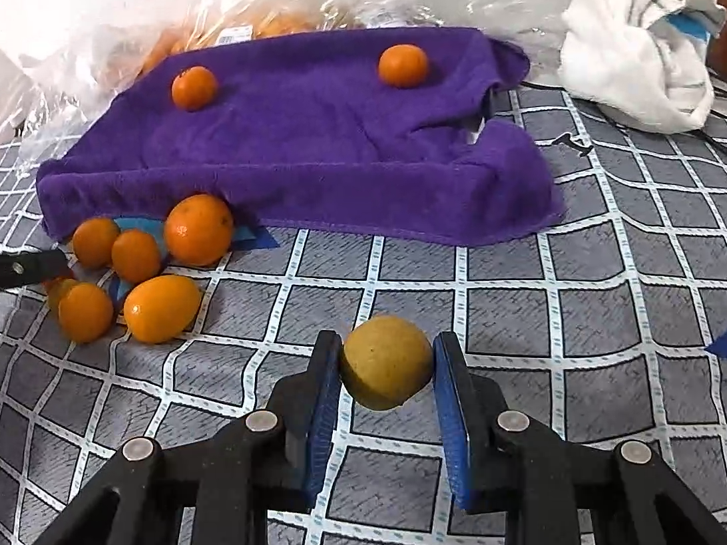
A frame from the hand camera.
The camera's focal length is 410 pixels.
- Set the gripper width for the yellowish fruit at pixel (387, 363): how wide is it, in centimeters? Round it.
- 3cm
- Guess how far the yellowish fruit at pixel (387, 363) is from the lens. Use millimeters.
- 108mm
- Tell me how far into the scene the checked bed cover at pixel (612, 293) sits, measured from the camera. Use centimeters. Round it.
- 17cm
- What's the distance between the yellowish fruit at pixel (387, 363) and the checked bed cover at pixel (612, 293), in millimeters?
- 122mm
